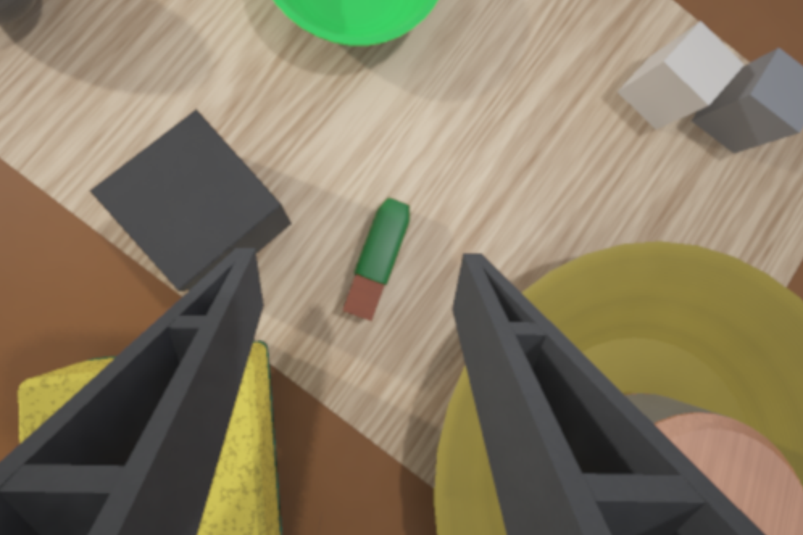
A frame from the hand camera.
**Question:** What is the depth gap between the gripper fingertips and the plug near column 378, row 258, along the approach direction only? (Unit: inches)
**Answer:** 2.3 inches

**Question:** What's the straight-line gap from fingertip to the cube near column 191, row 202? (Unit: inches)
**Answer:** 2.6 inches

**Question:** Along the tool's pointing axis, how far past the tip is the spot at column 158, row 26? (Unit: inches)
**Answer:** 4.8 inches

